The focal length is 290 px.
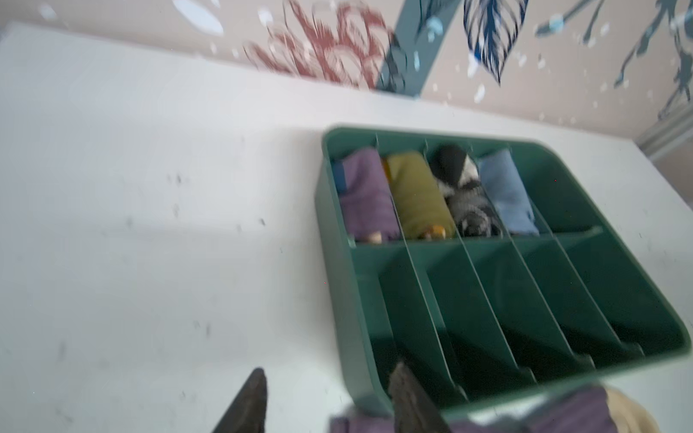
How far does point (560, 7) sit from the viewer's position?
17.96 inches

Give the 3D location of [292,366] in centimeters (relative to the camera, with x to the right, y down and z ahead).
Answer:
(-4.6, 11.7, 23.7)

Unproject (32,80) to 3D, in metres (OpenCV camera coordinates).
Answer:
(-0.363, -0.146, 0.307)

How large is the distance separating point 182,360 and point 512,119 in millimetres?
638

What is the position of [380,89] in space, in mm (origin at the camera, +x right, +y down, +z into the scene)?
(58, -208, 509)

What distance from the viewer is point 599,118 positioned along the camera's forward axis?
63.5 centimetres

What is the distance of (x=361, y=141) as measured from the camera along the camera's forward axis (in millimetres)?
296

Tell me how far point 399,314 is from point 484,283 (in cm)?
12.3

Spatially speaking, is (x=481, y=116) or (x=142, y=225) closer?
(x=142, y=225)

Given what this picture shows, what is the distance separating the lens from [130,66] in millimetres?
362

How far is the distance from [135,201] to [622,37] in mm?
748

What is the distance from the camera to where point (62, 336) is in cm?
20.0

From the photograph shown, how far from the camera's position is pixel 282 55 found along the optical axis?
1.446ft

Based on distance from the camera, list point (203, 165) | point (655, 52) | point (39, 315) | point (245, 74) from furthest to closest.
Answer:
1. point (655, 52)
2. point (245, 74)
3. point (203, 165)
4. point (39, 315)

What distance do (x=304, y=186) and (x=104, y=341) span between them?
226 mm

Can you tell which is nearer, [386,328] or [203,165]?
[386,328]

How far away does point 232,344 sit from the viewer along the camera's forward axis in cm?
23.2

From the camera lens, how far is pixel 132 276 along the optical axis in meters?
0.235

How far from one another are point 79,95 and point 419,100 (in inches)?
19.44

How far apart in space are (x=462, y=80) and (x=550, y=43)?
138mm

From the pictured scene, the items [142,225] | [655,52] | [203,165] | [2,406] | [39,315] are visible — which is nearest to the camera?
[2,406]

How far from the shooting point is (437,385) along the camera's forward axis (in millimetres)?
214

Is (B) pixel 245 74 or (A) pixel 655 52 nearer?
(B) pixel 245 74
